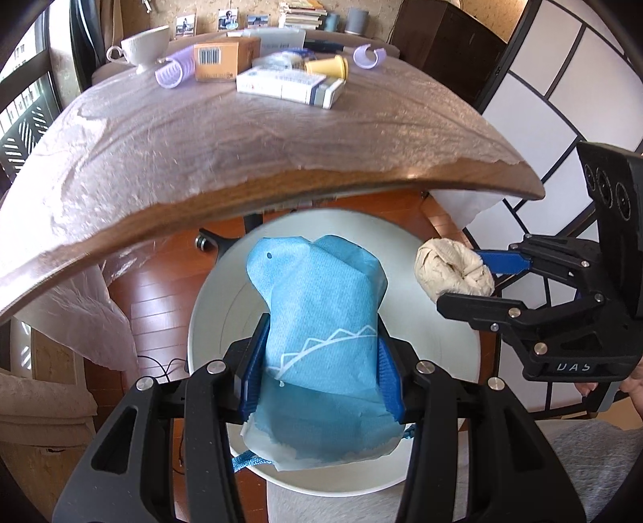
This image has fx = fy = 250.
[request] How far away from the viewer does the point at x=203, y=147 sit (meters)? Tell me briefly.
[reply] Approximately 0.134m.
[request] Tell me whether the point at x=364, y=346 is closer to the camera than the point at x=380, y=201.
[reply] Yes
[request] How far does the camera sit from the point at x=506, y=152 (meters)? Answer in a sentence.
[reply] The depth is 0.234m.
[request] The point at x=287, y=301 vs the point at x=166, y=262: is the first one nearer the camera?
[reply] Yes
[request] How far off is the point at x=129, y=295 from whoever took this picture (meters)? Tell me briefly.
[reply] Roughly 0.834m from the viewpoint.
